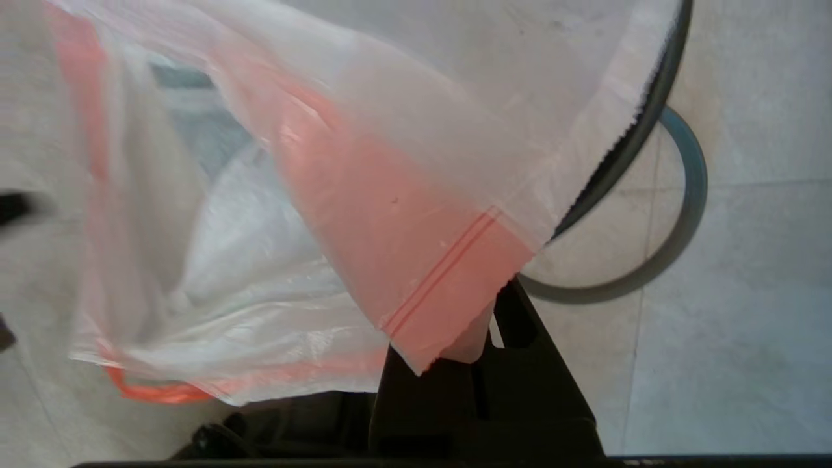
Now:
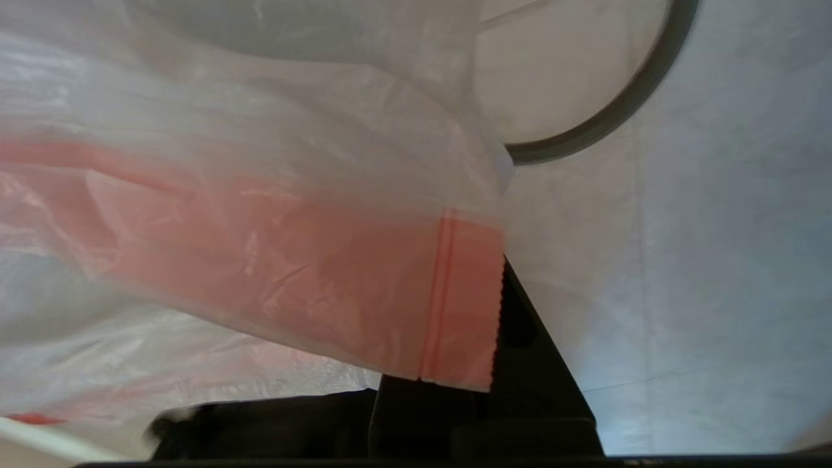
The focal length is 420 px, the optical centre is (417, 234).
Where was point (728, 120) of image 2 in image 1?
[709, 312]
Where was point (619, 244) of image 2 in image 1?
[610, 392]
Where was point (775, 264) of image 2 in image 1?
[736, 449]
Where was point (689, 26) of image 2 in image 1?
[689, 237]
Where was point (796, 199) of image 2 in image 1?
[755, 392]
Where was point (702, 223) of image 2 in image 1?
[680, 393]
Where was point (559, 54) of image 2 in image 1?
[597, 229]
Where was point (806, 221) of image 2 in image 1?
[762, 415]
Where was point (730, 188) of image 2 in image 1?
[705, 367]
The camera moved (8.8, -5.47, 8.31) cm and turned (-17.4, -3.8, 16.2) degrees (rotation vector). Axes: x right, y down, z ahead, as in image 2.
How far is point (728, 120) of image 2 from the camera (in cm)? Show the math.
In image 1: (709, 312)
Lens distortion: small
Corrected for the turn = (709, 312) rotated by (17.4, 3.8, -16.2) degrees = (751, 91)
Disparity in y = 91 - 120 = -29 px
Pixels from centre = 91 - 234 = -143 px
Depth = (focal length * move down - pixels from centre * move ahead) / disparity = (420 * (-5.47) - (-143) * 8.31) / (-29) = (-2297.4 - (-1188.33)) / (-29) = -1109.07 / (-29) = 38.2 cm
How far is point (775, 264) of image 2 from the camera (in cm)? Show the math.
In image 1: (736, 449)
Lens distortion: small
Corrected for the turn = (736, 449) rotated by (17.4, 3.8, -16.2) degrees = (787, 219)
Disparity in y = 219 - 264 = -45 px
Pixels from centre = 219 - 234 = -15 px
Depth = (focal length * move down - pixels from centre * move ahead) / disparity = (420 * (-5.47) - (-15) * 8.31) / (-45) = (-2297.4 - (-124.65)) / (-45) = -2172.75 / (-45) = 48.3 cm
